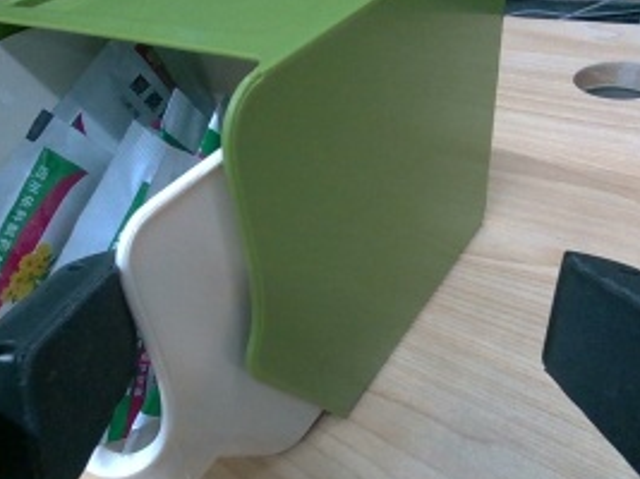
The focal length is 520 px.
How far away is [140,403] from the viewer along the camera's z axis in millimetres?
123

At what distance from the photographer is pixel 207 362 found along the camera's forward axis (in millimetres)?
102

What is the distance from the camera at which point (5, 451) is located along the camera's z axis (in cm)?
6.0

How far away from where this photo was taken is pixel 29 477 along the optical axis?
6.1 cm

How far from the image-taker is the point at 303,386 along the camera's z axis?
0.471ft

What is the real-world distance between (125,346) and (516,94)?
0.308 meters

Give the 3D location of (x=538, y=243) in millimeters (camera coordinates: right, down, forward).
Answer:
(94, 2, 232)

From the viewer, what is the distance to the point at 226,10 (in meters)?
0.133

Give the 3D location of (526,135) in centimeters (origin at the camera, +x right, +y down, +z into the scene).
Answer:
(11.3, -5.7, 29.6)

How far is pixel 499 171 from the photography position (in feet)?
0.899

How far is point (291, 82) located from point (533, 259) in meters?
0.161

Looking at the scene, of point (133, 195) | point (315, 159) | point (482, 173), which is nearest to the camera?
point (315, 159)

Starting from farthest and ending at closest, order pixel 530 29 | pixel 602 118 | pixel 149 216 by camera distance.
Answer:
pixel 530 29, pixel 602 118, pixel 149 216

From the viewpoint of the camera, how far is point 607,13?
5.789 feet

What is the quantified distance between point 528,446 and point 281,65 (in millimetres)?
139

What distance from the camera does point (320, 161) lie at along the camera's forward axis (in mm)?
117

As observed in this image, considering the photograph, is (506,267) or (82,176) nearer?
(82,176)

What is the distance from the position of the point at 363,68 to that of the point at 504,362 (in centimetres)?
12.1

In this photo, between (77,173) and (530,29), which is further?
(530,29)

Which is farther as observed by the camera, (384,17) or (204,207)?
(384,17)

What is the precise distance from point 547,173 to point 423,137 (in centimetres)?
13.6

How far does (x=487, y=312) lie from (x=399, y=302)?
0.044 m

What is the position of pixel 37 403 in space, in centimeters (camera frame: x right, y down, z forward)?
(-3.4, 2.0, 6.0)
